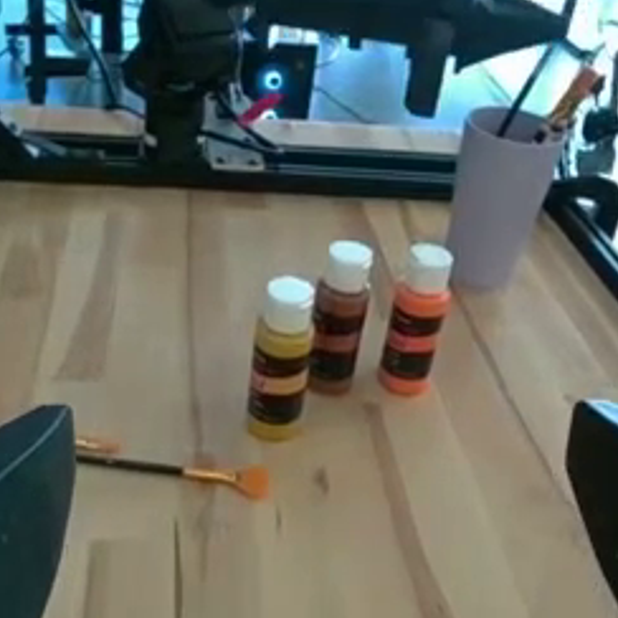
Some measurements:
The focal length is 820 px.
Judging from the image, the purple cup at column 507, row 163 is about 13.8 centimetres long.
To grasp the purple cup at column 507, row 163, the gripper must open about 6.7 centimetres.
Out of the orange bottle at column 424, row 290 and the purple cup at column 507, row 163, closest to the camera is the orange bottle.
